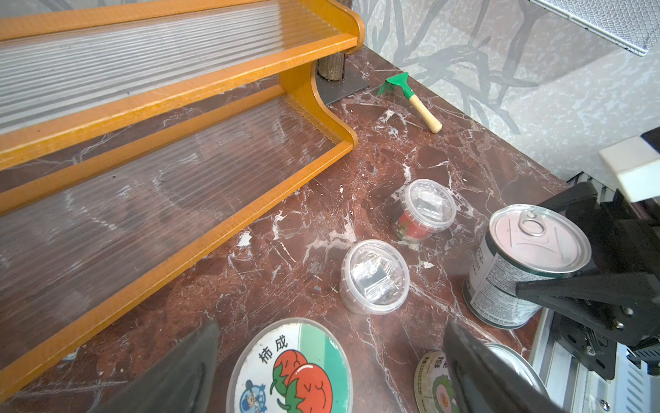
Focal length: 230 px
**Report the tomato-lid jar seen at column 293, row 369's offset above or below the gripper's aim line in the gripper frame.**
down 0.08 m

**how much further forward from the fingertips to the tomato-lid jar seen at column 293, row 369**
0.03 m

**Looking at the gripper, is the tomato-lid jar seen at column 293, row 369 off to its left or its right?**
left

